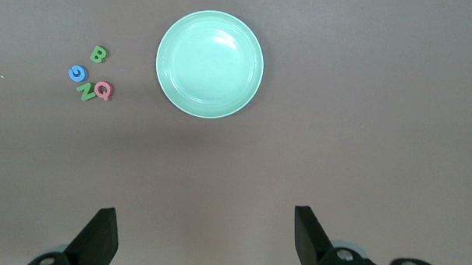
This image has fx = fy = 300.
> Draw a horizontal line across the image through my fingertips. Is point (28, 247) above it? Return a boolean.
False
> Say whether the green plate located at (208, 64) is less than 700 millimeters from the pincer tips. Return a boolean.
True
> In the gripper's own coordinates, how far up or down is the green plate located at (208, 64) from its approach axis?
84 millimeters up
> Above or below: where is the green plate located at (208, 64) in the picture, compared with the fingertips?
Above
